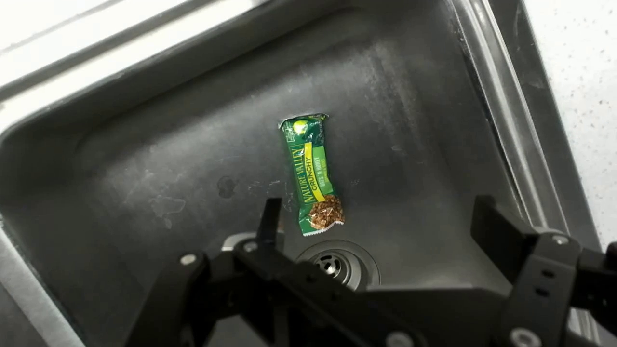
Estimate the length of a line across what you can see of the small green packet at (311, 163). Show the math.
True size ≈ 12.8 cm
Endpoints: (302, 116), (325, 230)
Size in the image = √((325 - 302)² + (230 - 116)²) = 116 px
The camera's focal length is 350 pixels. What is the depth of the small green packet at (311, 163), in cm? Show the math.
Depth = focal length · true size / size in the image = 350 · 12.8 / 116 = 38.6 cm
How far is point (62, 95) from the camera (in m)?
0.24
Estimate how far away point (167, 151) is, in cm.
36.8
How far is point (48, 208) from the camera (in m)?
0.29
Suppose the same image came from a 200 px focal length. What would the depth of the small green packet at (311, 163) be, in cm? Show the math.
Depth = focal length · true size / size in the image = 200 · 12.8 / 116 = 22.1 cm
